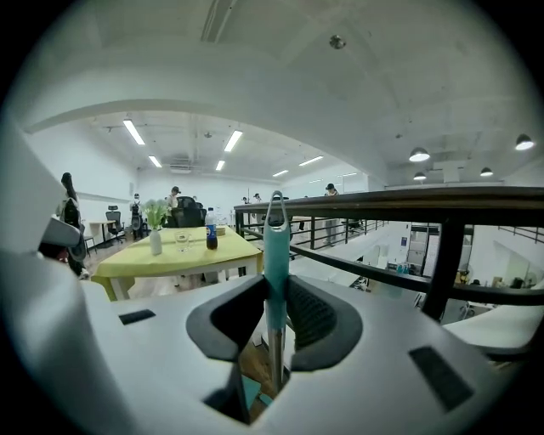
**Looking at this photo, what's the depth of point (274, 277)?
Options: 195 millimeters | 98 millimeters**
98 millimeters

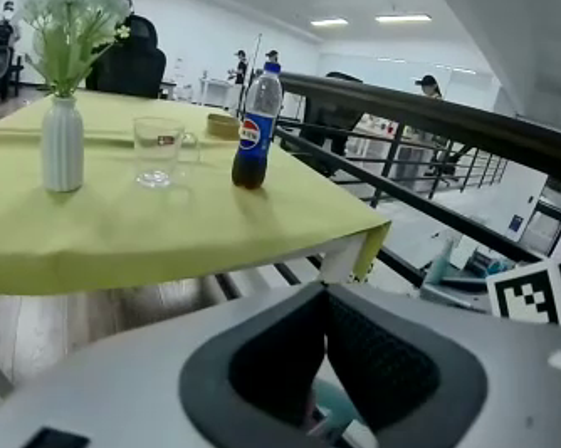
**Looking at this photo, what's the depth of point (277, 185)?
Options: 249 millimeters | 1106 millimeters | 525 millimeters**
525 millimeters

